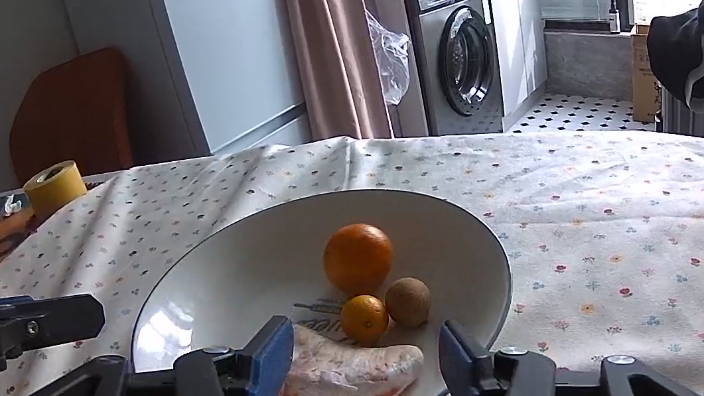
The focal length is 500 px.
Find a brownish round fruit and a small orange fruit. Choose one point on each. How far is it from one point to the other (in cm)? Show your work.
Brownish round fruit: pixel (407, 297), depth ~ 25.9 cm
Small orange fruit: pixel (358, 252), depth ~ 27.8 cm
Gap across the image ~ 3.4 cm
Depth gap = 27.8 - 25.9 = 1.9 cm
Total distance = sqrt(gap across the image**2 + depth gap**2) = sqrt(3.4**2 + 1.9**2) = 3.9 cm
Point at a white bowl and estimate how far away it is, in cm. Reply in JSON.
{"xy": [259, 267], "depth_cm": 32.7}
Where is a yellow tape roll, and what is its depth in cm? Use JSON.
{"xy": [56, 186], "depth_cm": 53.5}
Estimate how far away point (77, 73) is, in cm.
111.0
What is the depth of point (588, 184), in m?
0.370
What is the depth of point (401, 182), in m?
0.436
